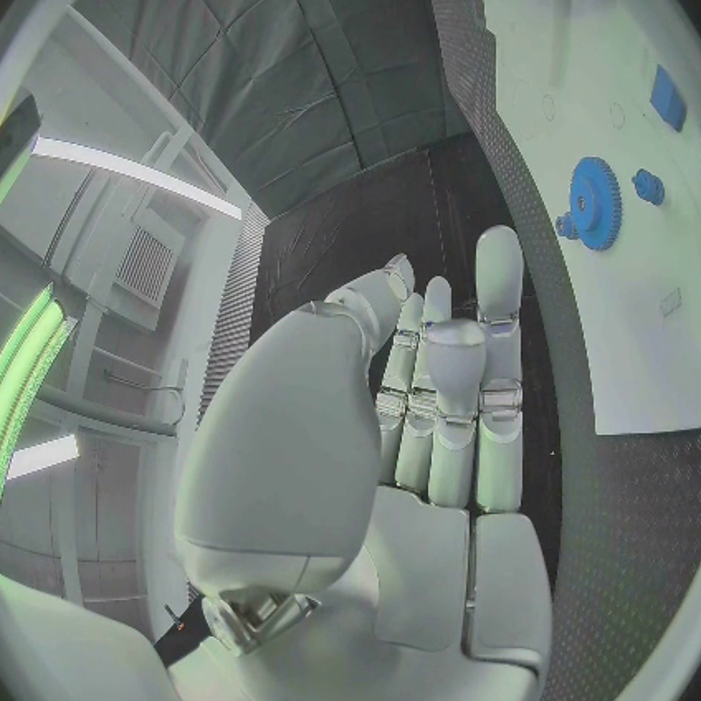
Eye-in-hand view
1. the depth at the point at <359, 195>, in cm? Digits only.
110.4
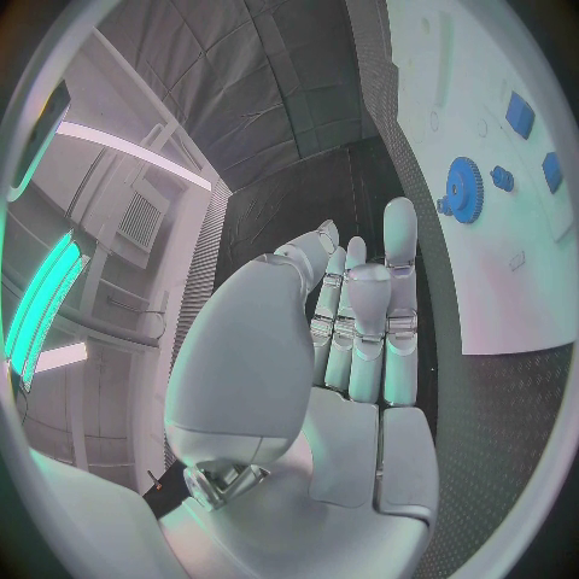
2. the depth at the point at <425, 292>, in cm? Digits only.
57.8
